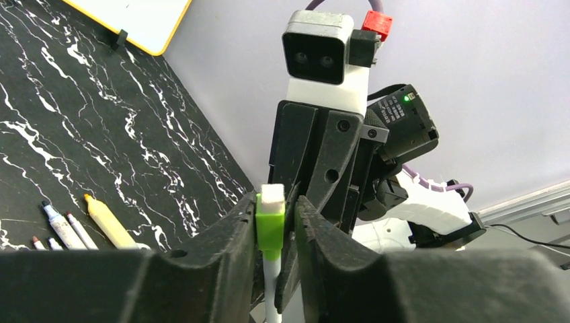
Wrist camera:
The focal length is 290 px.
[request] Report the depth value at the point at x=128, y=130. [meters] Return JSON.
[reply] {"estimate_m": 0.506}
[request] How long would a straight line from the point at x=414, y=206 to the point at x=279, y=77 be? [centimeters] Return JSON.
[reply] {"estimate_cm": 44.8}
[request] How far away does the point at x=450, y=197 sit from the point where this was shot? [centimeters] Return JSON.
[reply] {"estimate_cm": 43.3}
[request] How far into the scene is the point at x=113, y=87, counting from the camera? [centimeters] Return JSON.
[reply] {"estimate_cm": 51.9}
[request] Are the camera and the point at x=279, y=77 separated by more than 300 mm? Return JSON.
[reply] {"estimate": true}
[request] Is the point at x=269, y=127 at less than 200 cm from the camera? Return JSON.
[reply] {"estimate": true}
